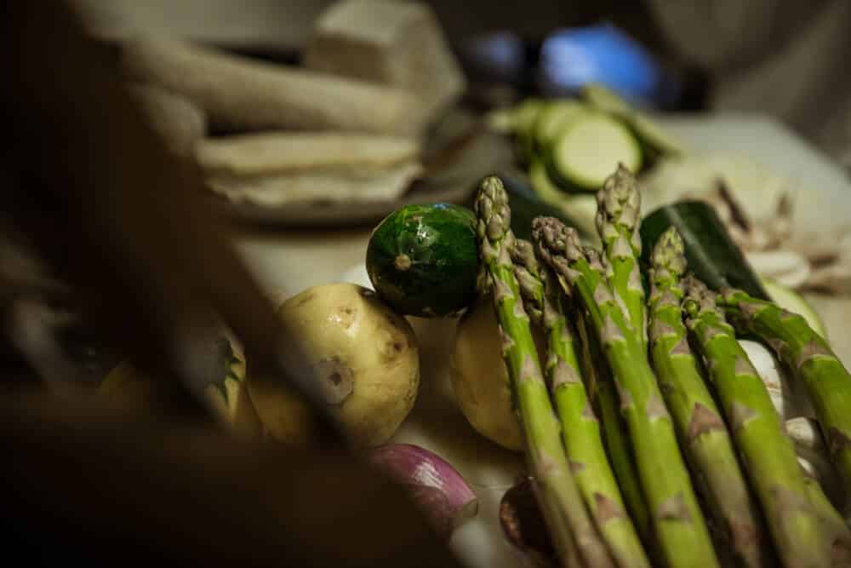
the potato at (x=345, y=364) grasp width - 66 mm.
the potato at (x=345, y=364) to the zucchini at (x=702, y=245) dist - 207 mm.
